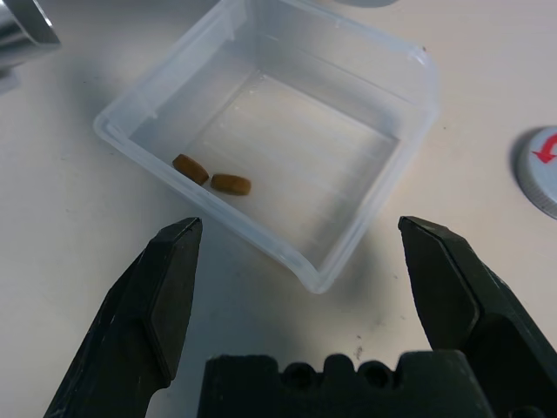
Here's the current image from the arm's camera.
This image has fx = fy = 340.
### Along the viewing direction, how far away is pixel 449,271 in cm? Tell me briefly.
It's roughly 8.7 centimetres from the lens.

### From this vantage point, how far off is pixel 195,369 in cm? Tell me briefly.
Its depth is about 15.8 centimetres.

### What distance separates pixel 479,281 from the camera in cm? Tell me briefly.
Its depth is about 8.0 centimetres.

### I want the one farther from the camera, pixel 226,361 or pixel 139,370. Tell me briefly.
pixel 139,370

